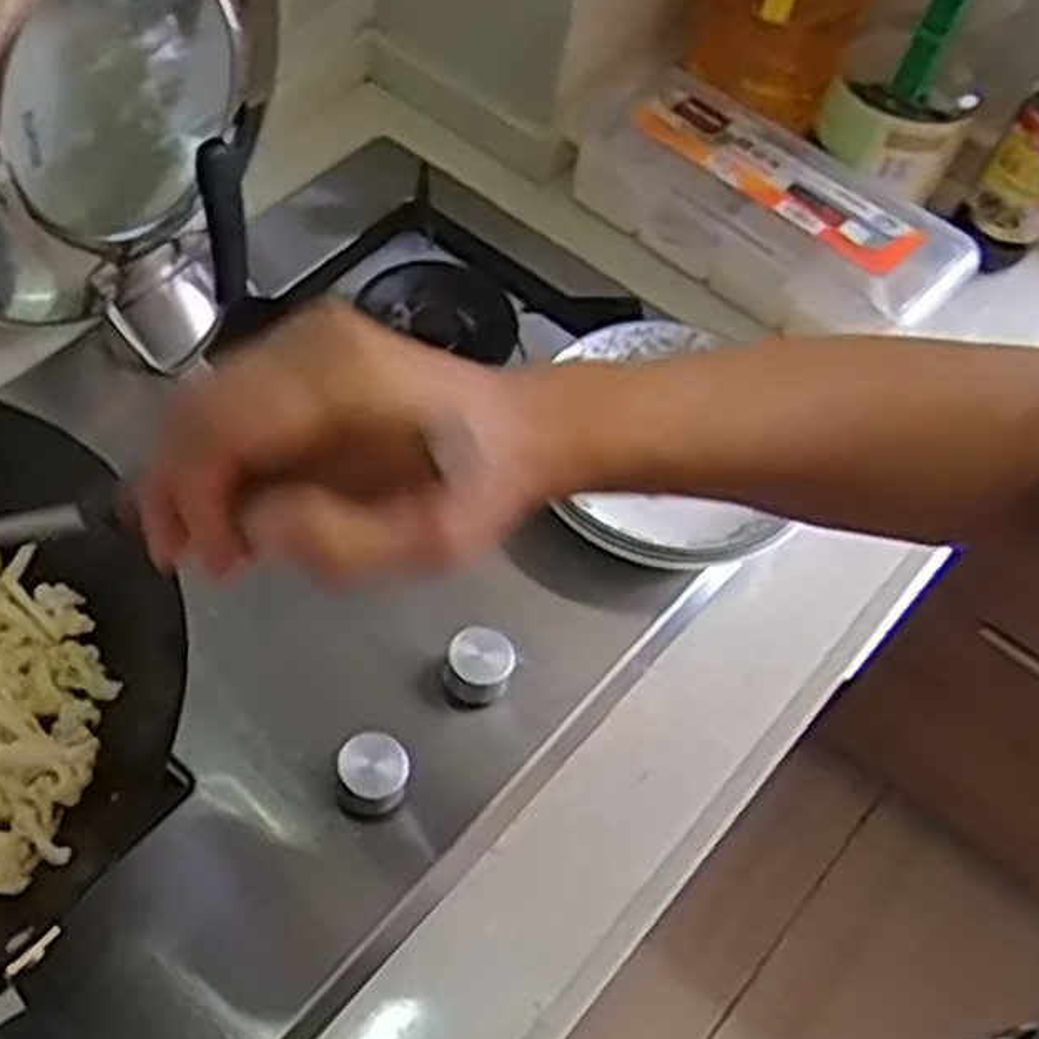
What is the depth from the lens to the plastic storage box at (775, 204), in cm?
84.3
